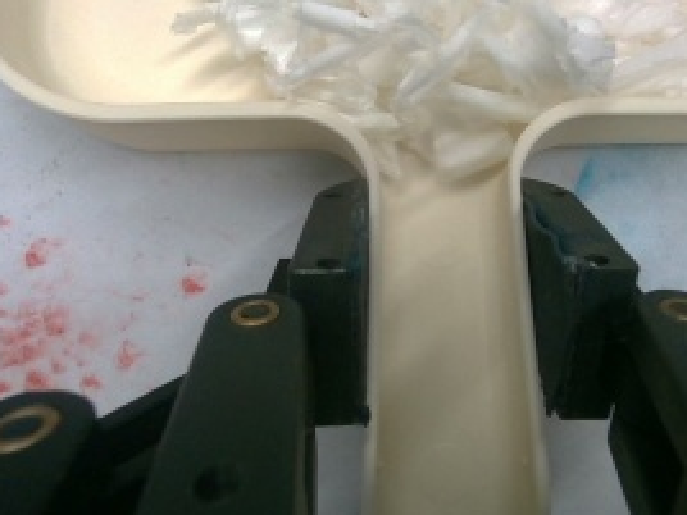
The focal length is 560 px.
[request] Depth to the spot at x=567, y=316, please.
[reply] 0.072 metres
[request] Depth to the spot at x=524, y=429, please.
[reply] 0.083 metres
[request] Depth to the spot at x=355, y=32, please.
[reply] 0.098 metres
